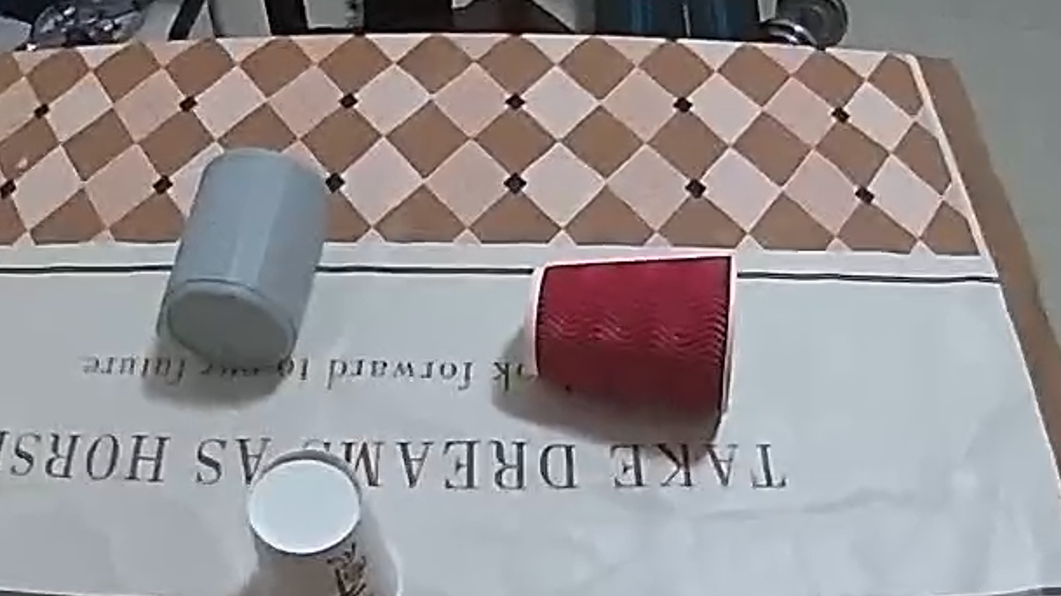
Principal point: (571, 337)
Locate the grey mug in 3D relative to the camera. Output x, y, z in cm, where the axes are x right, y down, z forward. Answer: (-15.8, -3.5, 51.0)
